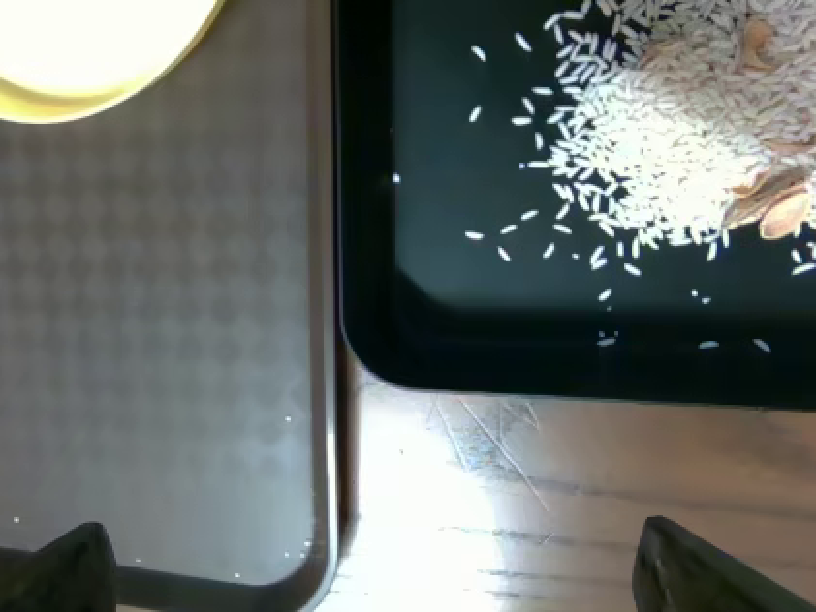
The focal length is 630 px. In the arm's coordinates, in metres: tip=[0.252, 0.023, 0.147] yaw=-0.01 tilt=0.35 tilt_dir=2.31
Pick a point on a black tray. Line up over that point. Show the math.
Black tray: at (470, 322)
Spot straight below the gripper: (451, 387)
Offset right in the image ≈ 0.002 m
Offset up in the image ≈ 0.018 m
Image right, in the arm's axes = (cos(yaw), sin(yaw)) = (cos(-0.01), sin(-0.01)) = (1.000, -0.010)
Image up, in the arm's axes = (-sin(yaw), cos(yaw)) = (0.010, 1.000)
Move = offset right × image right + offset up × image up = 0.002 × (1.000, -0.010) + 0.018 × (0.010, 1.000) = (0.002, 0.018) m
Target = tip + move = (0.252, 0.023) + (0.002, 0.018) = (0.254, 0.041) m
Length of the move = √(0.002² + 0.018²) = 0.018 m
Lined up before moving (within 0.02 m)? 0.018 < 0.02, so yes
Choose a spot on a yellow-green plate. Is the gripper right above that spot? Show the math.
Yellow-green plate: at (39, 61)
Spot straight below the gripper: (451, 387)
Offset right in the image ≈ -0.180 m
Offset up in the image ≈ 0.123 m
Image right, in the arm's axes = (cos(yaw), sin(yaw)) = (cos(-0.01), sin(-0.01)) = (1.000, -0.010)
Image up, in the arm's axes = (-sin(yaw), cos(yaw)) = (0.010, 1.000)
Move = offset right × image right + offset up × image up = -0.180 × (1.000, -0.010) + 0.123 × (0.010, 1.000) = (-0.179, 0.125) m
Target = tip + move = (0.252, 0.023) + (-0.179, 0.125) = (0.073, 0.148) m
Length of the move = √((-0.179)² + 0.125²) = 0.218 m
Lined up (within 0.02 m)? 0.218 ≥ 0.02, so no
